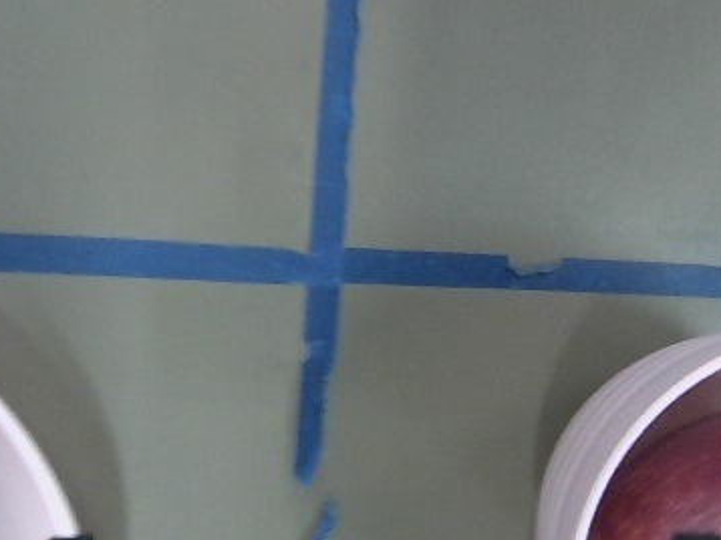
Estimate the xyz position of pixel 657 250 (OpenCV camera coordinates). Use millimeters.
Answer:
(87, -5, 283)

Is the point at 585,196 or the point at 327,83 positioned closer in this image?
the point at 327,83

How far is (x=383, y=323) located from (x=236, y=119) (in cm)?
6.8

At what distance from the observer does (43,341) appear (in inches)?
9.33

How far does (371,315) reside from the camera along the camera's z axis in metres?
0.26

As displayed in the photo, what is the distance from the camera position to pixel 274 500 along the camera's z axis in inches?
10.35

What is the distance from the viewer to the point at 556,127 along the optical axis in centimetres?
26.7

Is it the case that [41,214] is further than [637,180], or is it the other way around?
[637,180]

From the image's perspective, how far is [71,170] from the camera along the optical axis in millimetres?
232

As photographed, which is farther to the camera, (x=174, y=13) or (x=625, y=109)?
(x=625, y=109)

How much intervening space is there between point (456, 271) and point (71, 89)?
0.370ft

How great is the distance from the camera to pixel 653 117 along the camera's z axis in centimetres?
27.5

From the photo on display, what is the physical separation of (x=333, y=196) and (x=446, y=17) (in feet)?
0.18

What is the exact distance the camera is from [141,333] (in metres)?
0.24

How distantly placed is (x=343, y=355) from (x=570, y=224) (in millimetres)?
75

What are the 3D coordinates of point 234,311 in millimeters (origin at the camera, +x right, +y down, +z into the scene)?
(-34, 11, 250)

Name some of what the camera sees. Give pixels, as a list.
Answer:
- bowl (591, 536)

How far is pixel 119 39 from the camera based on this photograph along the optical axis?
23.0cm
